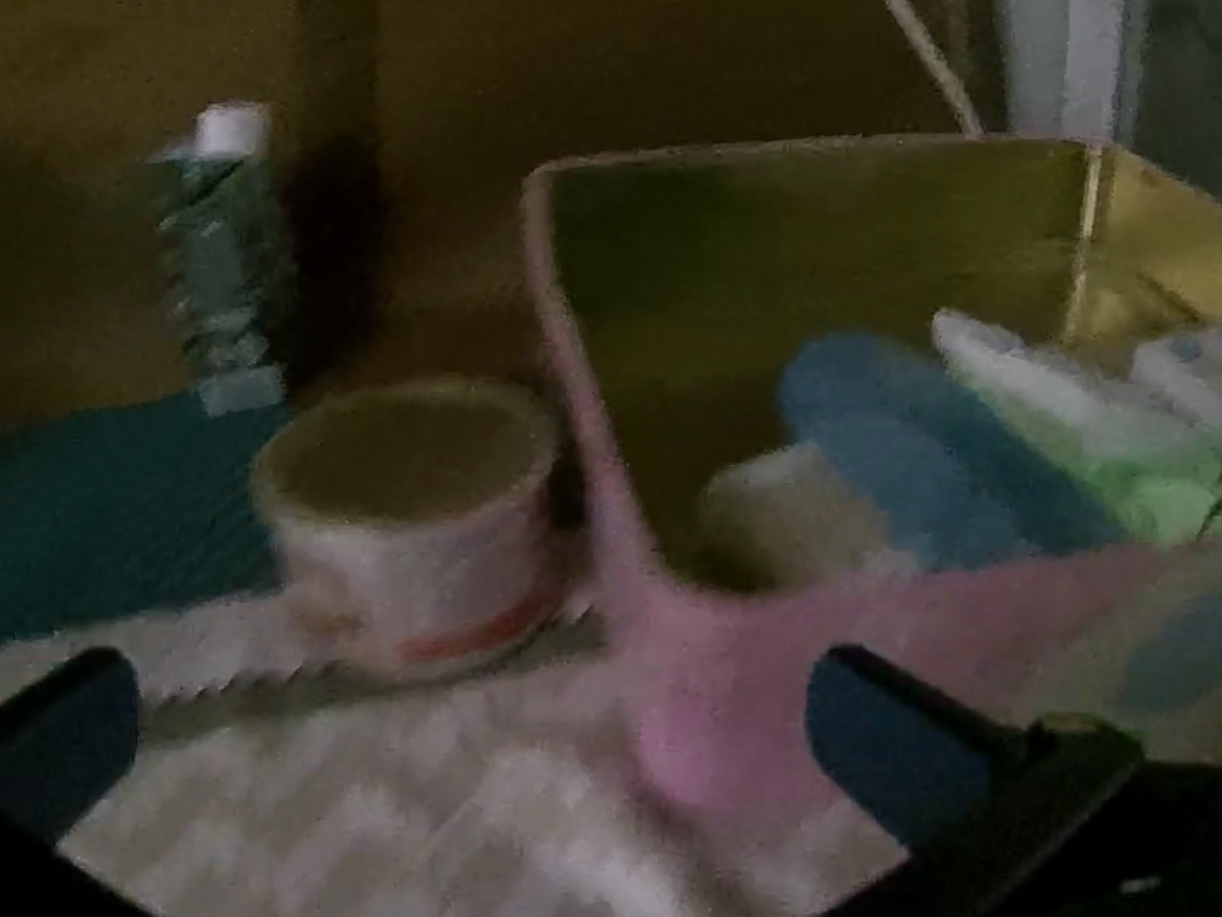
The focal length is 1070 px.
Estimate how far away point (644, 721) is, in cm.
25.5
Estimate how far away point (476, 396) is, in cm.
33.6
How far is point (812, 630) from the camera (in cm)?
21.9
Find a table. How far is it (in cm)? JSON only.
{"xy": [433, 801], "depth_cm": 26.4}
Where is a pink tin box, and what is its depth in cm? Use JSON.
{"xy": [964, 629], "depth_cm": 21.8}
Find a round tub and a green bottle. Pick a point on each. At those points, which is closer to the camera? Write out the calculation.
Round tub: pixel (412, 535), depth ≈ 28.8 cm
Green bottle: pixel (225, 256), depth ≈ 44.9 cm
Comparison: 28.8 < 44.9
Answer: round tub
